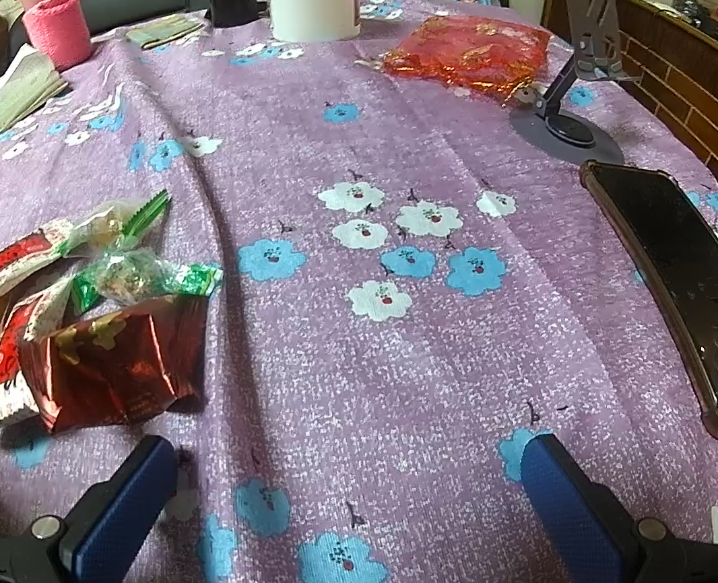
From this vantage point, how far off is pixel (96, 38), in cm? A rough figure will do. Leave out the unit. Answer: 44
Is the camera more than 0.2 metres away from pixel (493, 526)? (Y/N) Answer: N
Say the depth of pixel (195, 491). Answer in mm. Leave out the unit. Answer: 101
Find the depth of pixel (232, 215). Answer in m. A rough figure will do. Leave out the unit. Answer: 0.18
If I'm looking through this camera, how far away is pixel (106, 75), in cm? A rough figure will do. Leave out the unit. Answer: 30
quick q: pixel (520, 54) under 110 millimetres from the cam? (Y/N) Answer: N
